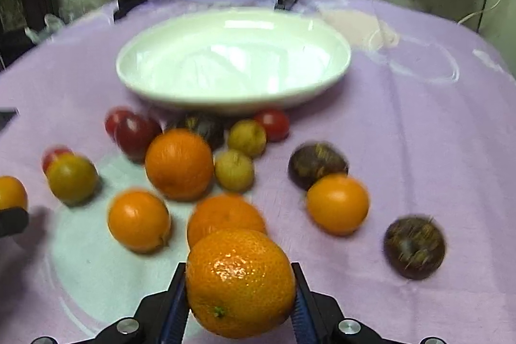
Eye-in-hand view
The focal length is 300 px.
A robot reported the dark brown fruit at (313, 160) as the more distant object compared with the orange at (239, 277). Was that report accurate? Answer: Yes
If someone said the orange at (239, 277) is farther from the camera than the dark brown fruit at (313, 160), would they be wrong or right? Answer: Wrong
